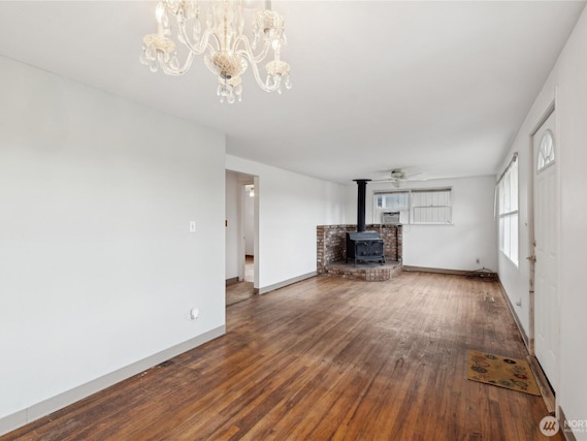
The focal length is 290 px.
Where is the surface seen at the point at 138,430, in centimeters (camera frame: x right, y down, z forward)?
(-99, 135, 193)

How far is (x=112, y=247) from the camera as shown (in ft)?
8.11

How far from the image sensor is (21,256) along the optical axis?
200cm

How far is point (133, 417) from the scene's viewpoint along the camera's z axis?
206 centimetres

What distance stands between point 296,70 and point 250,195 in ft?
24.2

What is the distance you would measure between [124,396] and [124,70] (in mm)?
2406

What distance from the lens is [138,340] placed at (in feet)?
8.71

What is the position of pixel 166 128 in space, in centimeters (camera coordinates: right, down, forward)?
(-123, -89, 291)

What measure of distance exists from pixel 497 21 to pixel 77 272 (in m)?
3.13

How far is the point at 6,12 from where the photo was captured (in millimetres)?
1553

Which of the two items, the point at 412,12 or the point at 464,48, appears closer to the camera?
the point at 412,12

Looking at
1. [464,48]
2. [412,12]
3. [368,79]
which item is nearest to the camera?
[412,12]

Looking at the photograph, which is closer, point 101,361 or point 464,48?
point 464,48

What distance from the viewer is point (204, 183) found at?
130 inches

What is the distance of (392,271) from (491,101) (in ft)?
16.3

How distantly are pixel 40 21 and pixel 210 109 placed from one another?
133 cm

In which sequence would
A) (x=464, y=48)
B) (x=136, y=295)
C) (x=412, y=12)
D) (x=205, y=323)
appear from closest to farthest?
(x=412, y=12) < (x=464, y=48) < (x=136, y=295) < (x=205, y=323)

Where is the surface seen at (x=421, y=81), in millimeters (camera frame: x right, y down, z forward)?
(958, -1039, 2160)

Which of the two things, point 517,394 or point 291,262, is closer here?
point 517,394

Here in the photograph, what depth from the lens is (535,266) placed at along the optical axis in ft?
8.74

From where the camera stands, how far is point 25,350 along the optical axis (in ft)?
6.63

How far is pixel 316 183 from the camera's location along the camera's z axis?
7.23m

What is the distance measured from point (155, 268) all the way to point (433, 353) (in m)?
2.84
